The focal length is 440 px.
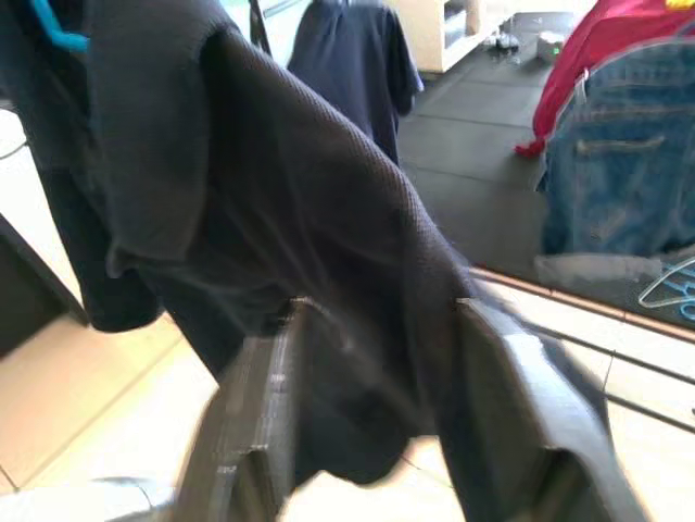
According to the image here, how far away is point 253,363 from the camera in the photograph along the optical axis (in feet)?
0.260

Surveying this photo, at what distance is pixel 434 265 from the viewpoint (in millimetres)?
96

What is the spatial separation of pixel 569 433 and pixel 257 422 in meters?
0.047

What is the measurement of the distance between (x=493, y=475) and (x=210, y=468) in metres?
0.051

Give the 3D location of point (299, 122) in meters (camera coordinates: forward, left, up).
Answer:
(0.095, 0.010, 0.028)

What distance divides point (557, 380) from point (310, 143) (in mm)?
66

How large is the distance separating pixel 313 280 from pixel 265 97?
0.047 m

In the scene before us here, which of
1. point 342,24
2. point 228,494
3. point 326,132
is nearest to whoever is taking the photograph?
point 228,494

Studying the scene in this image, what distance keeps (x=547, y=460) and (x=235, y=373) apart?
0.053 metres

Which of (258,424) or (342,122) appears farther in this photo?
(342,122)

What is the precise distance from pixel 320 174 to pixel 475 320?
0.045 metres

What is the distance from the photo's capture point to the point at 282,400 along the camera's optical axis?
2.88 inches

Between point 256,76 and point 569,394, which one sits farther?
point 256,76

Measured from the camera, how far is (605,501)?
60 mm

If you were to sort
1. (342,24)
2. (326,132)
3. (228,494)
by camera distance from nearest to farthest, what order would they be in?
(228,494), (326,132), (342,24)

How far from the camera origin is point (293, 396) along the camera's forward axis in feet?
0.259

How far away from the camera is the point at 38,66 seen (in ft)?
0.827

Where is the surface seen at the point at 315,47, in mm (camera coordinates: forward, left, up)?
(675, 49, 317)

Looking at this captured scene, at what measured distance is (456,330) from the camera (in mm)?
97

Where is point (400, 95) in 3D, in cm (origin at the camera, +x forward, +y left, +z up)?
(78.7, -9.5, 28.4)

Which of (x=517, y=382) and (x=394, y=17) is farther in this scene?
(x=394, y=17)

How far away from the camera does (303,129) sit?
0.095 meters

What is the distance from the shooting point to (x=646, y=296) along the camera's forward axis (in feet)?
3.682
